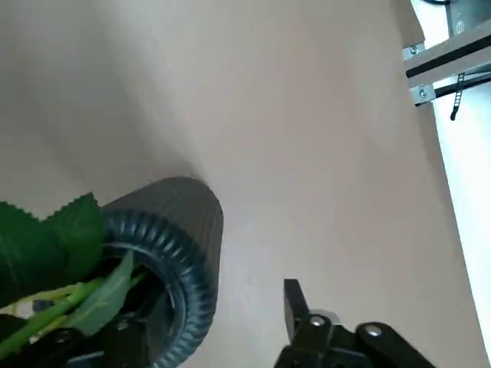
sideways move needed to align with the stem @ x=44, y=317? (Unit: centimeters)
6.1 cm left
